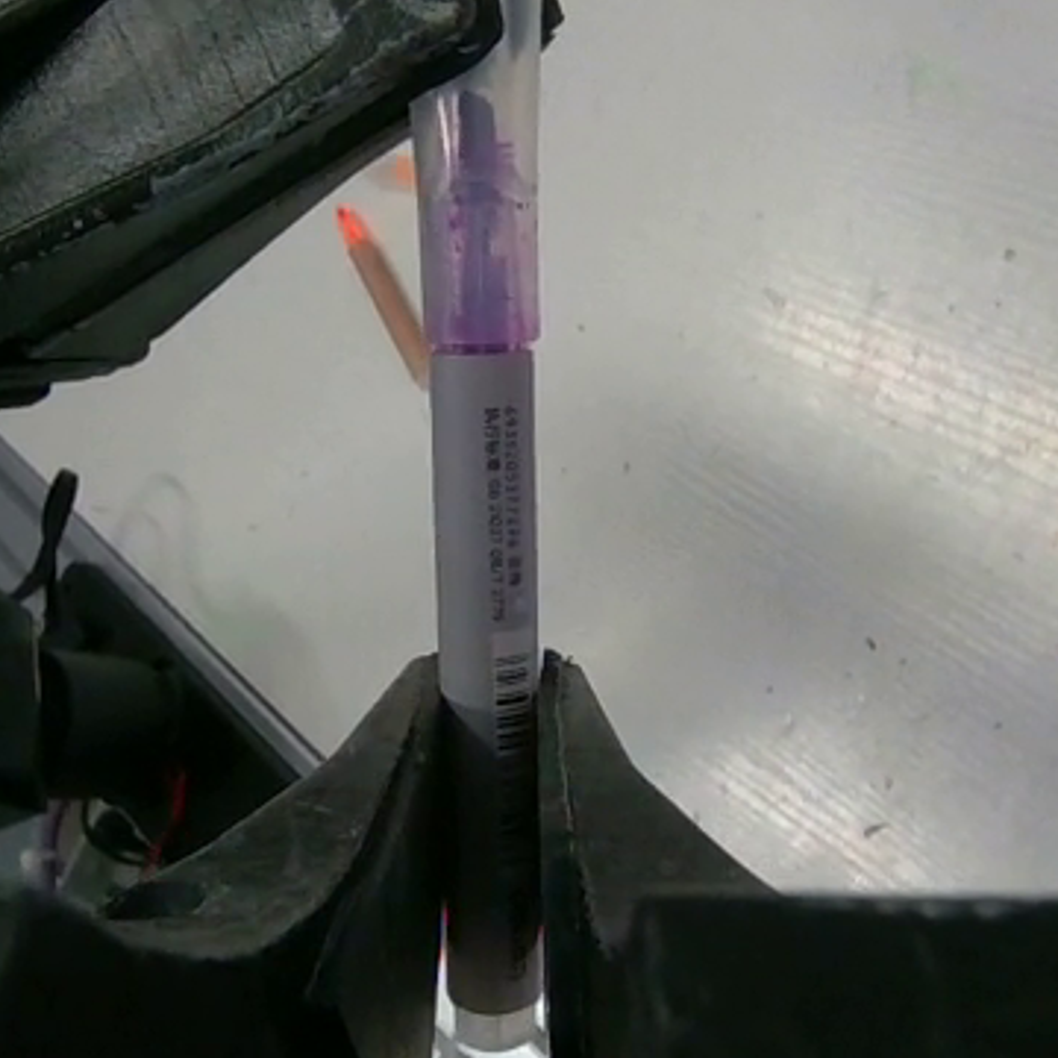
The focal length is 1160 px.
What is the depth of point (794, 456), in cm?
38.1
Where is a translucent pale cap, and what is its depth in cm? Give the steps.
Pixel: (477, 124)
Opposite edges: (415, 143), (535, 144)
Size in pixels = sqrt((535 - 415)^2 + (144 - 143)^2) = 120 px
Real size ≈ 1.2 cm
Depth = focal length * real size / size in pixels = 1160 * 1.2 / 120 = 11.6 cm
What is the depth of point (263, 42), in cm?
11.0
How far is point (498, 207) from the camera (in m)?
0.115
